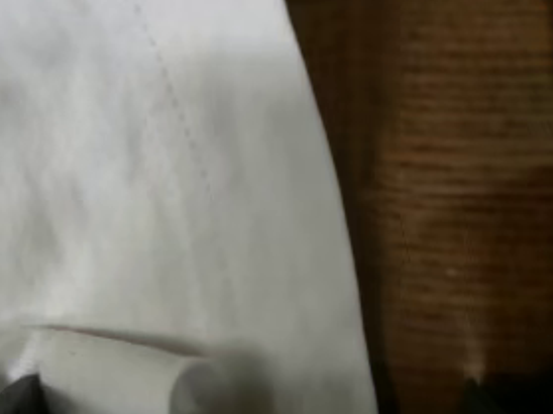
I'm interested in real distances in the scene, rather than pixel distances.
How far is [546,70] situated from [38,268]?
0.085 m

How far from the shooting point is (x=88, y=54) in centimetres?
9.6

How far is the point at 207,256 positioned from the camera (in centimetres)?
9.5

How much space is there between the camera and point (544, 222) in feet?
0.331

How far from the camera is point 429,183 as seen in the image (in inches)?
3.98

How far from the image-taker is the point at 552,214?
0.331ft

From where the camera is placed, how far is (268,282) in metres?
0.095

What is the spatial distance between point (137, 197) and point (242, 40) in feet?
0.092

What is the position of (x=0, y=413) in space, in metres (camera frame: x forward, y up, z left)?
(0.079, -0.025, 0.034)

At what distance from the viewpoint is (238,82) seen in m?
0.093

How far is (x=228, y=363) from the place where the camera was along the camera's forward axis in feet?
0.313

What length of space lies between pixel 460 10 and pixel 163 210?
5.6cm

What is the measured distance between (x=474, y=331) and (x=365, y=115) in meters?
0.038

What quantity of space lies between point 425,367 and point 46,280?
6.0 cm

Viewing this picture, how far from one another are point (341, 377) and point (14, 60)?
6.9 centimetres

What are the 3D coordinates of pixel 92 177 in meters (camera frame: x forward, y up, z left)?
(0.097, 0.005, 0.028)

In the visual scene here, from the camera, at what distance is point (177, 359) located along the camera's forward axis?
0.093 m

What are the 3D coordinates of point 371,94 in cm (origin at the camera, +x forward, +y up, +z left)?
(10.1, 1.8, -1.5)
